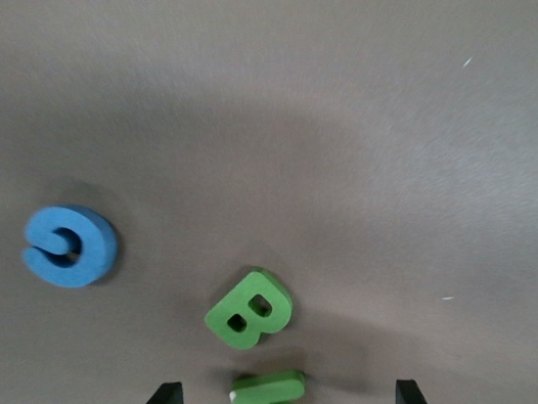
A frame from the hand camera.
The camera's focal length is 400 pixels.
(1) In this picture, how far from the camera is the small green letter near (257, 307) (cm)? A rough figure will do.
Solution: 15 cm
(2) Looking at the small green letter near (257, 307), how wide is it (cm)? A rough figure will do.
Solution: 3 cm
